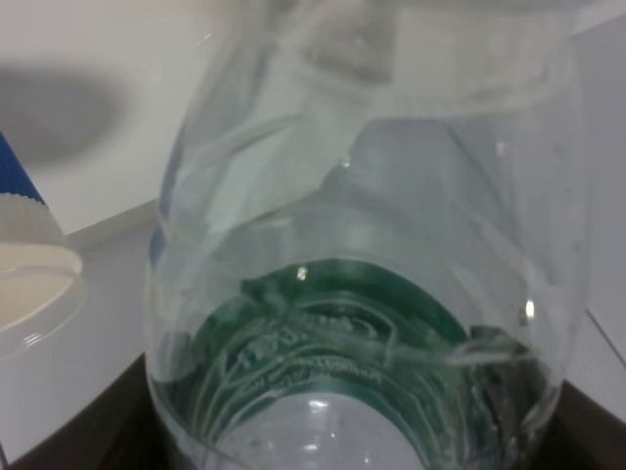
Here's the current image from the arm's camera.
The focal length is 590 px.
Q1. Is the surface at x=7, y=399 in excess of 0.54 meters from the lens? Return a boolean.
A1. false

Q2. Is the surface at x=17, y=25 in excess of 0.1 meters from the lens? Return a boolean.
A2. true

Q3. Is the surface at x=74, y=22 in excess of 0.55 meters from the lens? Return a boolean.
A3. false

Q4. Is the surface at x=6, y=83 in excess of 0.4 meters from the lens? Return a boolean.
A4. false

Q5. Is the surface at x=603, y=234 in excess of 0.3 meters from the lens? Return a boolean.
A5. true

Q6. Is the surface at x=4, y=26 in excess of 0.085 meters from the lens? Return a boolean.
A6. true

